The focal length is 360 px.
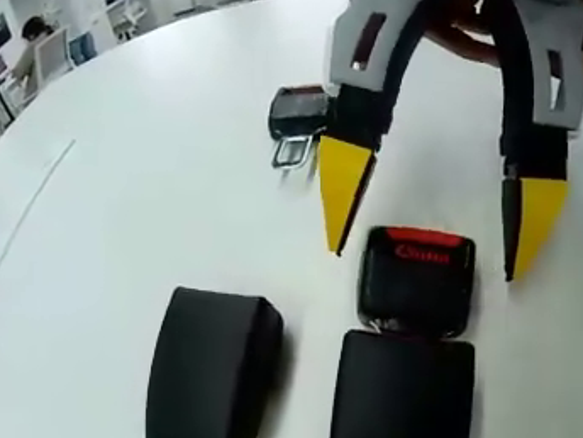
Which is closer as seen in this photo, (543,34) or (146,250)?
(543,34)

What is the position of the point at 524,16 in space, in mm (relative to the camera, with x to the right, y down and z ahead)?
(85, -93, 111)

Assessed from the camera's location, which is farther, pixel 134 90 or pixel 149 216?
pixel 134 90

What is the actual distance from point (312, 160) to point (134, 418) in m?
0.190

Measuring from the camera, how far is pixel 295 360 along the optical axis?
158mm

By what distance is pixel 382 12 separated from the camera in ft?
0.425

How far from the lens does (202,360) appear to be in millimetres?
138

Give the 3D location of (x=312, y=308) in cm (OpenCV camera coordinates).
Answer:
(1.0, 4.3, 17.2)

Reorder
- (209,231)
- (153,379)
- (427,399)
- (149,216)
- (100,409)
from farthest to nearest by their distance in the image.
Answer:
1. (149,216)
2. (209,231)
3. (100,409)
4. (153,379)
5. (427,399)

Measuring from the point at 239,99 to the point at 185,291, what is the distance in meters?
0.216

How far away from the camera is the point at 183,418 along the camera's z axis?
0.416ft

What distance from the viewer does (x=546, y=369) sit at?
0.403 feet

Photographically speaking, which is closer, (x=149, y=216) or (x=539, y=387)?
(x=539, y=387)

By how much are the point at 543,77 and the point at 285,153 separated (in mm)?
167

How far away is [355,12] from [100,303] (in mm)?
216

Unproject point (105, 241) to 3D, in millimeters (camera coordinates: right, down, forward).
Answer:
(-142, 8, 248)

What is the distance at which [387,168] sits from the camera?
0.730 ft

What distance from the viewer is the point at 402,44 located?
13.3 centimetres

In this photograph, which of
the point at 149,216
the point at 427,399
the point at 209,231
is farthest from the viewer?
the point at 149,216

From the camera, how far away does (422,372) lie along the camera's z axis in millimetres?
110

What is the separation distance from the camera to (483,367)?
0.435ft

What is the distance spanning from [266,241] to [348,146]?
3.31 inches
